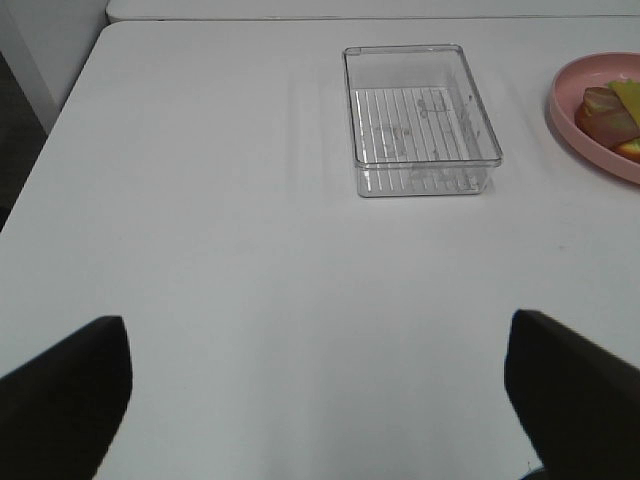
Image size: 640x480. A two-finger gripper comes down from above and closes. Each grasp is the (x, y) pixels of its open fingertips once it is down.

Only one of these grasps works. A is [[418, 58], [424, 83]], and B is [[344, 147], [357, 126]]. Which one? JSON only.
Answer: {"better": "A", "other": "finger_hits_object"}

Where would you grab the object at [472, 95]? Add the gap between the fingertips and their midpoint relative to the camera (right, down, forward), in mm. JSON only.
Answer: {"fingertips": [[329, 138], [371, 133]], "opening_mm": 45, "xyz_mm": [34, -86, 518]}

